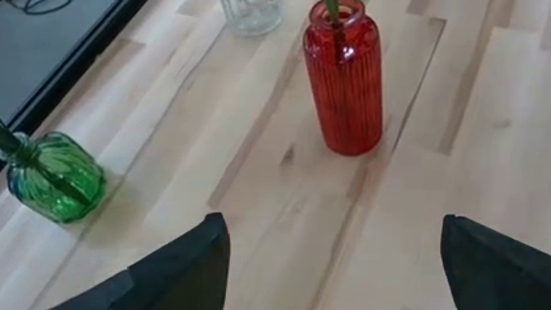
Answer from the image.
Prompt: What distance separates pixel 320,79 from the camera?
Response: 295 mm

Prompt: Compared with pixel 268,202, is pixel 229,98 farther from the camera?
Response: yes

Prompt: What is the range offset of pixel 1,219 behind pixel 192,282?
Response: 332 mm

Prompt: From where the camera stands, is pixel 418,275 or pixel 239,190 closer?
Response: pixel 418,275

Prompt: Distance between pixel 418,275 and pixel 1,219 please
Response: 375 mm

